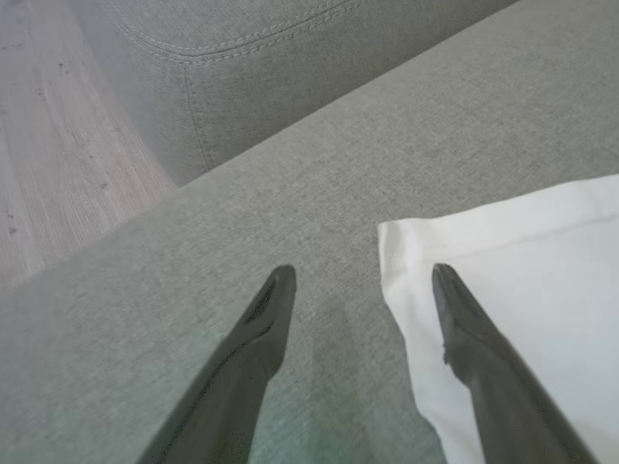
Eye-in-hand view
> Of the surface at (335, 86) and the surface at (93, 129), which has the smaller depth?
surface at (335, 86)
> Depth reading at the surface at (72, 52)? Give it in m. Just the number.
0.802
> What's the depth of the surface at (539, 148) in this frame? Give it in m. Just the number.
0.134
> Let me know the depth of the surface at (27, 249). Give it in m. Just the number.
0.608
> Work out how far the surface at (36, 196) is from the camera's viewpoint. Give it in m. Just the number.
0.650
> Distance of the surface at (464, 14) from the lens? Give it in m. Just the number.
0.305
